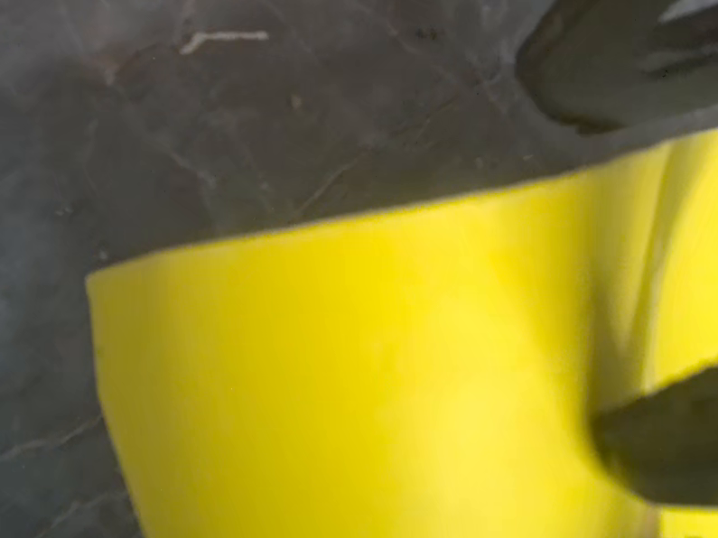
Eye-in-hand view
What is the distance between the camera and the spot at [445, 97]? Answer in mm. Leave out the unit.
109
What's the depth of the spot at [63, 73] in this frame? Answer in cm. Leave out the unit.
9.4
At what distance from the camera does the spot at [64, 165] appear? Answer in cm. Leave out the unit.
9.5
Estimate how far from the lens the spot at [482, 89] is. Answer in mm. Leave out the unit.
111
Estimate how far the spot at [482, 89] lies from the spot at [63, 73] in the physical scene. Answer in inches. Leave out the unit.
2.7
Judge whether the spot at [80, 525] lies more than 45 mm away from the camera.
Yes
